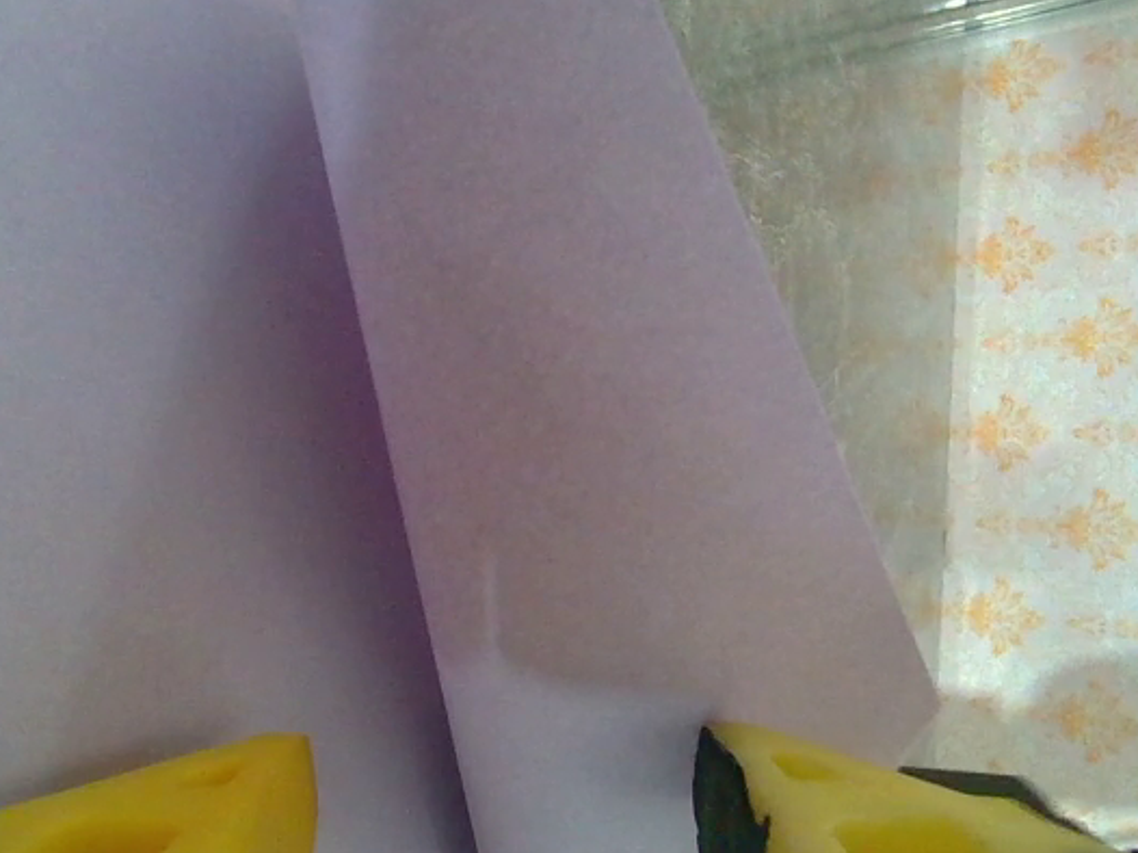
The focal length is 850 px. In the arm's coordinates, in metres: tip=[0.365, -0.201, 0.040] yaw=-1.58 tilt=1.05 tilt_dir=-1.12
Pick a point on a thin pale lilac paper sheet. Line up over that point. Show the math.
Thin pale lilac paper sheet: pixel (647, 561)
Going straight down, the gripper lands at: (304, 722)
Error right in the image ~ 0.018 m
Error up in the image ~ 0.022 m
Image right, in the arm's axes = (cos(yaw), sin(yaw)) = (cos(-1.58), sin(-1.58)) = (-0.009, -1.000)
Image up, in the arm's axes = (-sin(yaw), cos(yaw)) = (1.000, -0.009)
Move = error right * image right + error up * image up = 0.018 * (-0.009, -1.000) + 0.022 * (1.000, -0.009) = (0.022, -0.018) m
Target = tip + move = (0.365, -0.201) + (0.022, -0.018) = (0.387, -0.219) m
Distance to move = sqrt(0.022**2 + (-0.018)**2) = 0.028 m
Lined up before moving (within 0.02 m)? 0.028 >= 0.02, so no
